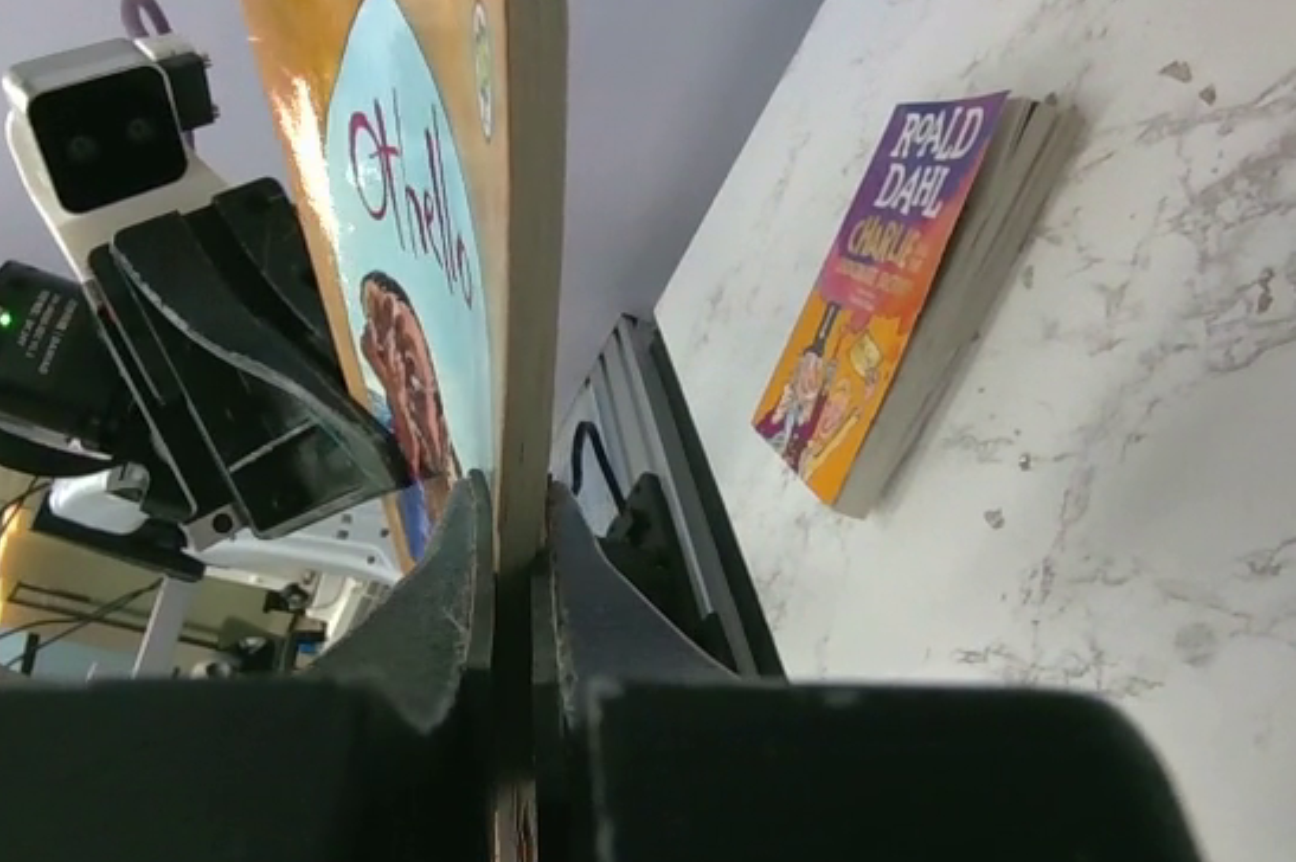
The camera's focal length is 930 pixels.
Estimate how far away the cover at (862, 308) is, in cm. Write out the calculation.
Physical size ≈ 19.5 cm
Endpoints: (791, 467), (957, 100)
Size in pixels = √((957 − 791)² + (467 − 100)²) = 403 px
Depth = focal length × physical size / size in pixels = 930 × 19.5 / 403 = 45.0 cm
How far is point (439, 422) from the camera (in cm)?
17.2
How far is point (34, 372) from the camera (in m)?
0.33
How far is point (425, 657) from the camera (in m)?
0.08
